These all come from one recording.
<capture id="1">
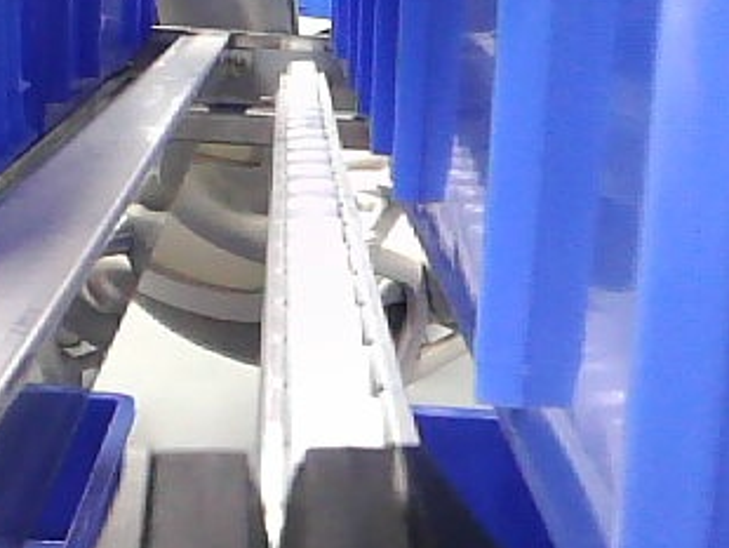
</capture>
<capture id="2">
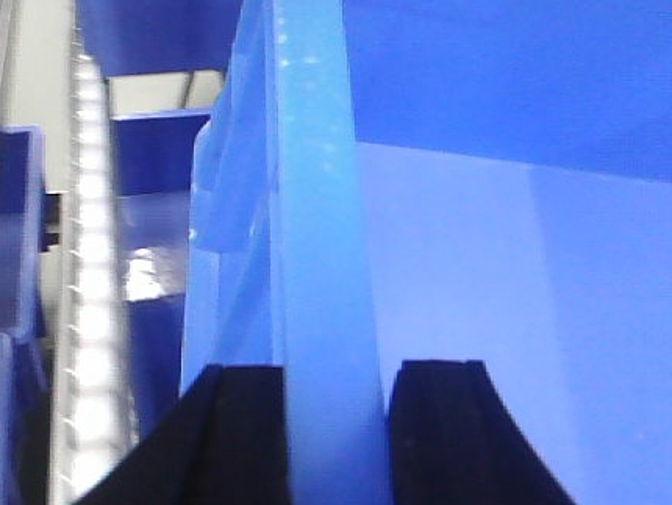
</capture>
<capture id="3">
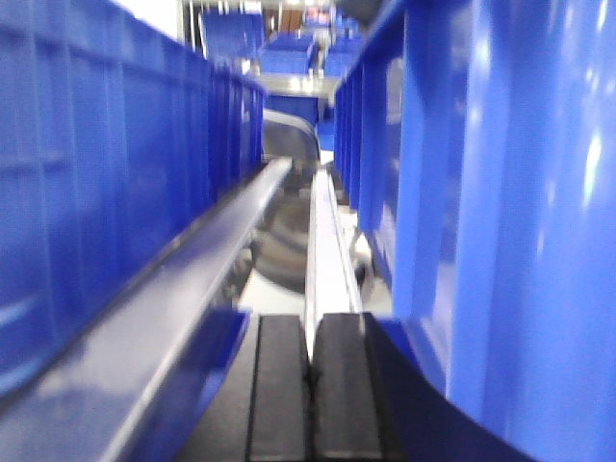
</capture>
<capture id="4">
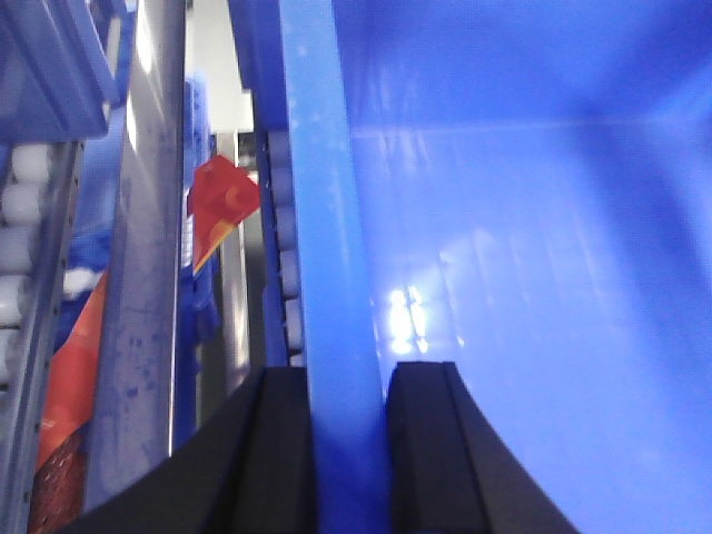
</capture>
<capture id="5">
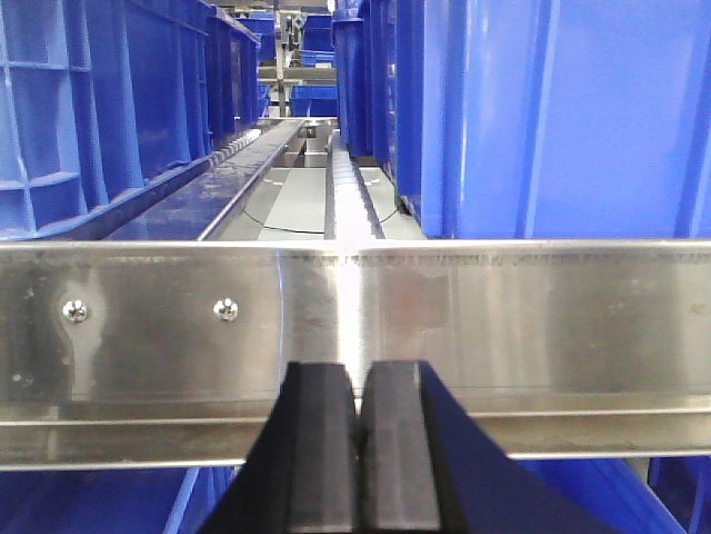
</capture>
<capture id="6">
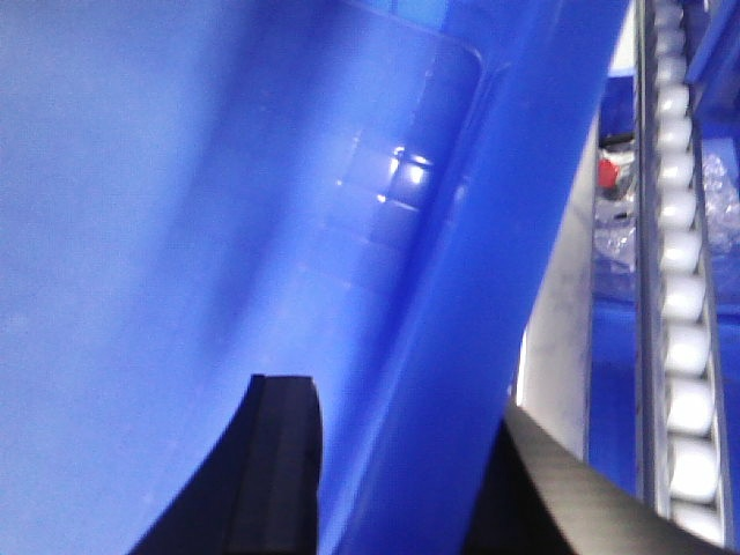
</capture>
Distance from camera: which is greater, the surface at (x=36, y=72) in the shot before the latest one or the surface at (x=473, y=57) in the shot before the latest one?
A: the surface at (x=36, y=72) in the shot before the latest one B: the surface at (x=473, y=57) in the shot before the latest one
A
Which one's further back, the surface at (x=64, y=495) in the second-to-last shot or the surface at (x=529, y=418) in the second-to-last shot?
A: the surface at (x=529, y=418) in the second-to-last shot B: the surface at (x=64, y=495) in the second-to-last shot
B
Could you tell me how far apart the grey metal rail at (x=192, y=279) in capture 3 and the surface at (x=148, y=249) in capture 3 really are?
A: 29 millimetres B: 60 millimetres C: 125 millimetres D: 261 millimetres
B
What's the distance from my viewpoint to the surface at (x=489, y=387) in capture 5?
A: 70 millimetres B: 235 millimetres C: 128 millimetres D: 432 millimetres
B
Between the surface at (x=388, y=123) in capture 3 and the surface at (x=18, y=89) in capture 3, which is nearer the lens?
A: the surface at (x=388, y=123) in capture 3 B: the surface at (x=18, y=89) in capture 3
B
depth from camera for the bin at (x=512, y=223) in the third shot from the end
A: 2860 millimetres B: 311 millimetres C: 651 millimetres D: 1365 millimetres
B
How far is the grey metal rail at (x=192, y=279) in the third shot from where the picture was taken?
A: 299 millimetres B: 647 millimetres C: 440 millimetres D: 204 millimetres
A
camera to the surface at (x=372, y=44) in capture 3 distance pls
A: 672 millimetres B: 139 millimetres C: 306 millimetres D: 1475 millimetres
C
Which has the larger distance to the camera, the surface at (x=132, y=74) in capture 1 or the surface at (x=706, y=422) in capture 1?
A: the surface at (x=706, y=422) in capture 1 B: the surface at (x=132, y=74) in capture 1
B
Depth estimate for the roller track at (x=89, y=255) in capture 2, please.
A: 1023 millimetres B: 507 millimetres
B
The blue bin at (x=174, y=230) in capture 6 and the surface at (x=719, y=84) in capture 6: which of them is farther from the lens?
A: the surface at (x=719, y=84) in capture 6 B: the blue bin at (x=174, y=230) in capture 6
A
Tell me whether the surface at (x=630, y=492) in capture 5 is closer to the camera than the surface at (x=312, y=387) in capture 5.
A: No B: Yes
A
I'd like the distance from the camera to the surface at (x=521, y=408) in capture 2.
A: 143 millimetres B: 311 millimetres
B
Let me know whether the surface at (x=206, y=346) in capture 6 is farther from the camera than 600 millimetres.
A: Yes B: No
B
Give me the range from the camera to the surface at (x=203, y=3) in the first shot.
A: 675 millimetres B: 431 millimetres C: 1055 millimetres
C
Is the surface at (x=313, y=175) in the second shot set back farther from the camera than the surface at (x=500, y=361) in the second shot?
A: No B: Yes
A
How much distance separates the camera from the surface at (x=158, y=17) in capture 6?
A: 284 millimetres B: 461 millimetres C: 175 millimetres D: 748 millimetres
A
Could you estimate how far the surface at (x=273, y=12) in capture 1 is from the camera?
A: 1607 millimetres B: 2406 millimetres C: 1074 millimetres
C
